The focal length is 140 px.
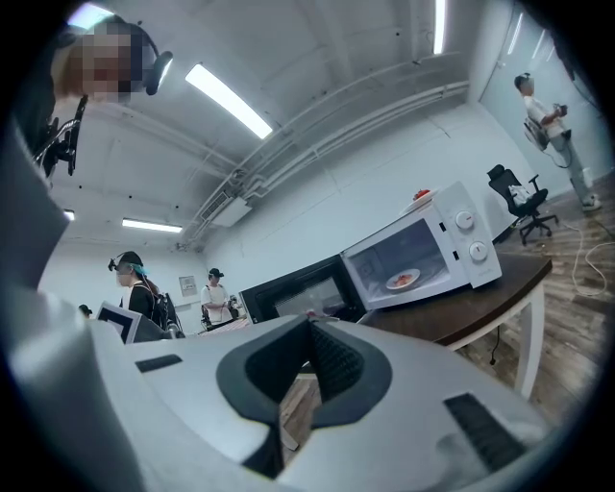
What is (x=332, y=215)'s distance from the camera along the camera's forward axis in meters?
2.396

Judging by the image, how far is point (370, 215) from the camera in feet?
7.107

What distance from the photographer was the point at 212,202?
2.381 metres

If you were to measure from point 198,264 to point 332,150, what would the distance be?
4393 millimetres

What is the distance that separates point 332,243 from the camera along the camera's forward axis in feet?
7.821

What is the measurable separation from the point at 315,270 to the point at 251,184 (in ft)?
8.383

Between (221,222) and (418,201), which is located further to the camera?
(221,222)

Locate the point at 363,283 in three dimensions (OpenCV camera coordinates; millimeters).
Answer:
(194, 146, 489)

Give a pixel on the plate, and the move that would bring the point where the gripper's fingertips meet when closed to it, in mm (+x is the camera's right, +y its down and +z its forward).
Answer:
(403,280), offset (313, 68, 312)

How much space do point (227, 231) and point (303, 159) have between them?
2.545 metres

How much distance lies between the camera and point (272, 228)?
2.861m

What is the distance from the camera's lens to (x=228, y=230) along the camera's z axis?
337.6 cm

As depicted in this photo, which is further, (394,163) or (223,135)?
(394,163)

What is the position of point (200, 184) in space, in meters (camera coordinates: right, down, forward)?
(-2.083, -1.129, 2.281)

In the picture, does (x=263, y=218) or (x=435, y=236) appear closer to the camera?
(x=435, y=236)

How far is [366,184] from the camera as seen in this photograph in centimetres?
219.5

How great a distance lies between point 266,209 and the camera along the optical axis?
9.584 ft

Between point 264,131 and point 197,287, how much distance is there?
403.1 cm
